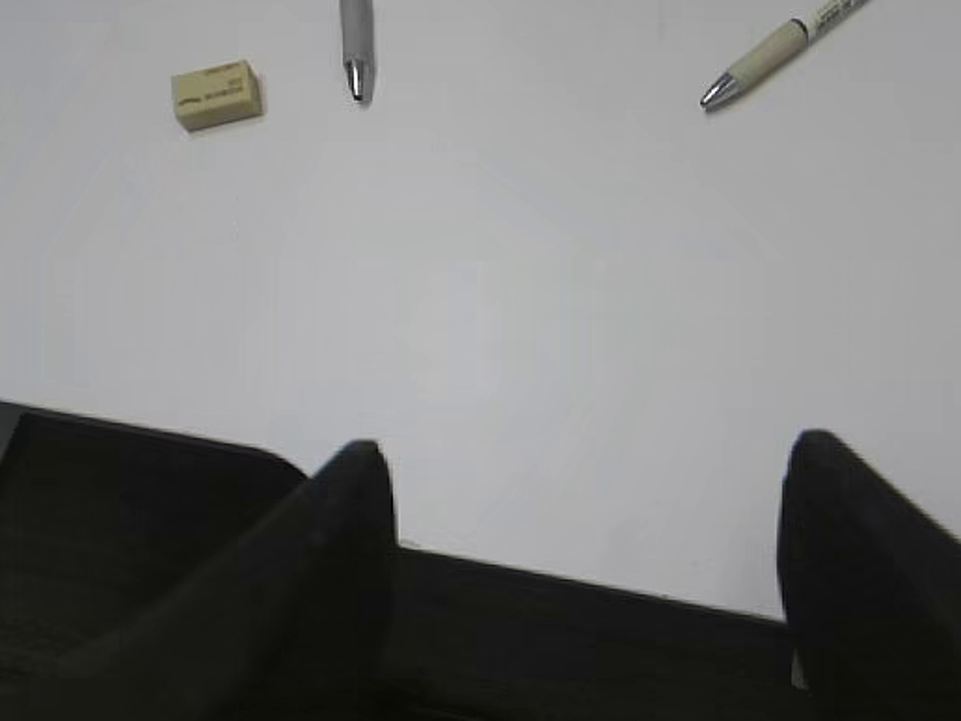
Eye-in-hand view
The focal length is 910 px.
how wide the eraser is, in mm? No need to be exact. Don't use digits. twenty-four millimetres
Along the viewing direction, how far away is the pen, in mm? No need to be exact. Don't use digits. three hundred eighty-four millimetres
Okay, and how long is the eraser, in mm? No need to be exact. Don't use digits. thirty-five millimetres
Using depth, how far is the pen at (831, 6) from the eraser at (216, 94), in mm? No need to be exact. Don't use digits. two hundred fifty-seven millimetres
